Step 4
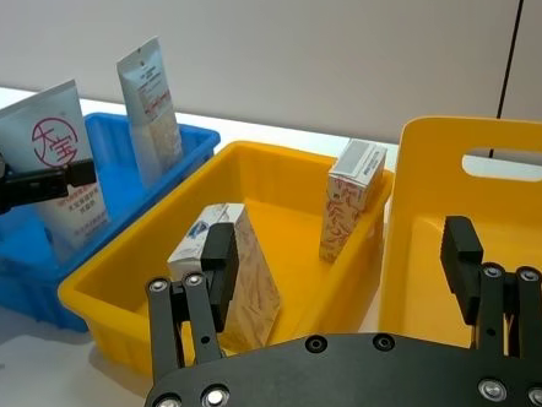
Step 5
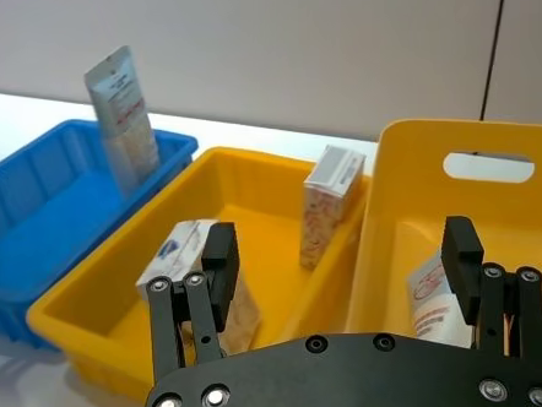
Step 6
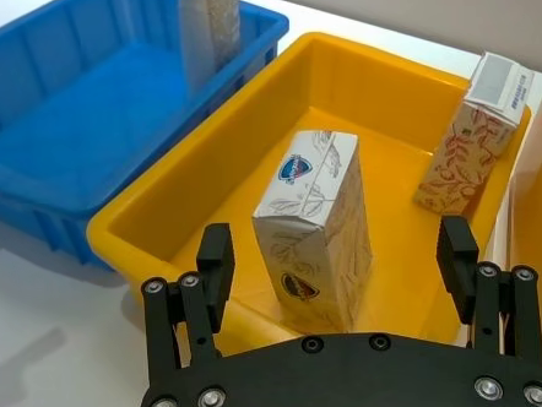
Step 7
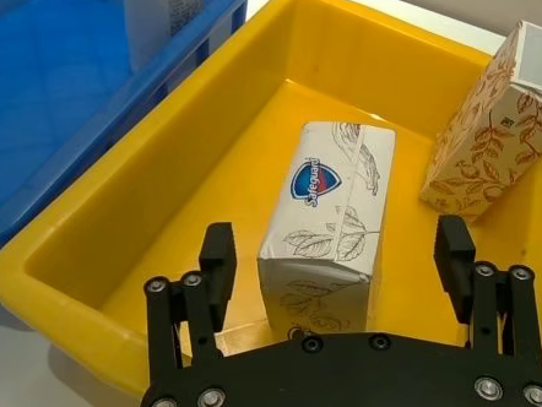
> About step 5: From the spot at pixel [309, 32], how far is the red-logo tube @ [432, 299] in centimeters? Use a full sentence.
The real-world distance between the spot at pixel [309, 32] and the red-logo tube @ [432, 299] is approximately 36.8 cm.
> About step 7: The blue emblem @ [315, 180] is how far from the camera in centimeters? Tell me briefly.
The camera depth at the blue emblem @ [315, 180] is 15.3 cm.
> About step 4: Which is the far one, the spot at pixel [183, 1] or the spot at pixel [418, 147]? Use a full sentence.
Seen from the camera, of the spot at pixel [183, 1] and the spot at pixel [418, 147] the further one is the spot at pixel [183, 1].
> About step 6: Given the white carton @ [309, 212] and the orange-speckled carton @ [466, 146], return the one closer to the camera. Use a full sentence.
Between the orange-speckled carton @ [466, 146] and the white carton @ [309, 212], the nearer to the camera turns out to be the white carton.
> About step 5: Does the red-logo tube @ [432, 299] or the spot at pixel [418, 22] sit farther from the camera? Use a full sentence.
Between the red-logo tube @ [432, 299] and the spot at pixel [418, 22], the more distant from the lens is the spot at pixel [418, 22].
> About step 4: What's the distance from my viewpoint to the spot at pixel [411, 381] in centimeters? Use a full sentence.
Along the camera's viewing axis, the spot at pixel [411, 381] is 11.0 cm out.
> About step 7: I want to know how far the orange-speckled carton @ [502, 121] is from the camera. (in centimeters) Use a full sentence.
The distance from the camera to the orange-speckled carton @ [502, 121] is 21.7 cm.
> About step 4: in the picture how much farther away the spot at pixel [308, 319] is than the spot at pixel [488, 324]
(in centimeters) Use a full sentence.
Subtracting the depth of the spot at pixel [488, 324] from that of the spot at pixel [308, 319] gives 17.2 cm.
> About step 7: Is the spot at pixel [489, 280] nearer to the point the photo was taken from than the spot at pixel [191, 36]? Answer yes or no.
yes
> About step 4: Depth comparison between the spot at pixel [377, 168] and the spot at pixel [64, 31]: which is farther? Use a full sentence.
Ranking the spot at pixel [377, 168] and the spot at pixel [64, 31] by depth, the farther comes out as the spot at pixel [64, 31].
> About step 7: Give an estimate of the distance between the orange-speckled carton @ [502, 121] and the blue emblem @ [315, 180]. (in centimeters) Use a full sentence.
From the orange-speckled carton @ [502, 121] to the blue emblem @ [315, 180] it is 11.9 cm.
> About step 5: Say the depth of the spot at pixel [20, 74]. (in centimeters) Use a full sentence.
The estimated depth of the spot at pixel [20, 74] from the camera is 80.5 cm.
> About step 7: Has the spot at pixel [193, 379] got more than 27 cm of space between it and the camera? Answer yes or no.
no
